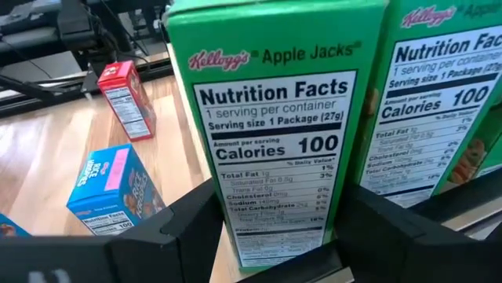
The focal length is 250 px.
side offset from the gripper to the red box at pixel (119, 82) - left by 22.1 centimetres
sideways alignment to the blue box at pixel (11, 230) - left by 28.8 centimetres
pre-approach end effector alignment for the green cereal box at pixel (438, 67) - right by 3.8 centimetres / up by 5.1 centimetres
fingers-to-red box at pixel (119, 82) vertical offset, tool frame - up by 0.5 centimetres
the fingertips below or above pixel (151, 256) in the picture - above
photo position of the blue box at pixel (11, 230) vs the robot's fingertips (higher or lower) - lower
